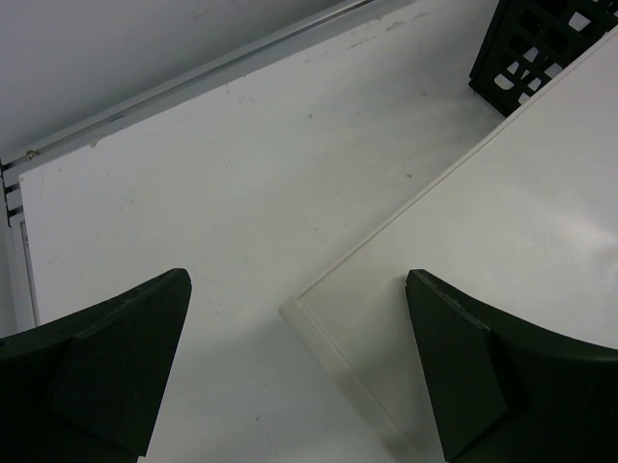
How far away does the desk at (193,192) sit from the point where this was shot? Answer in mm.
around 355 mm
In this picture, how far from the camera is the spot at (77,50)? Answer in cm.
around 36.0 cm
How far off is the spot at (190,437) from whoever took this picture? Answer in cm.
around 30.4 cm
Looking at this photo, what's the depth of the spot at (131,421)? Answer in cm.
around 10.4 cm
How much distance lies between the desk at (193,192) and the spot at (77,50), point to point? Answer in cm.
around 18.0 cm
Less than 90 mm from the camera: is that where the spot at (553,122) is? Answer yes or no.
no
